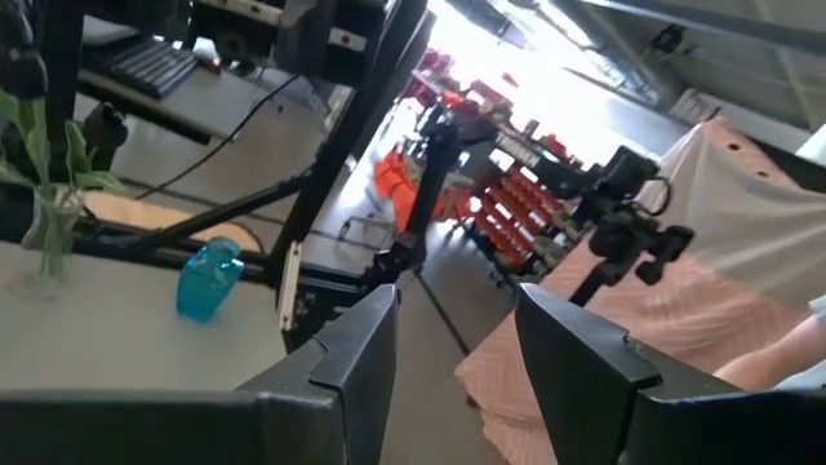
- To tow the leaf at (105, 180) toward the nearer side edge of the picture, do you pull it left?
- yes
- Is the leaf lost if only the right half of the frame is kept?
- yes
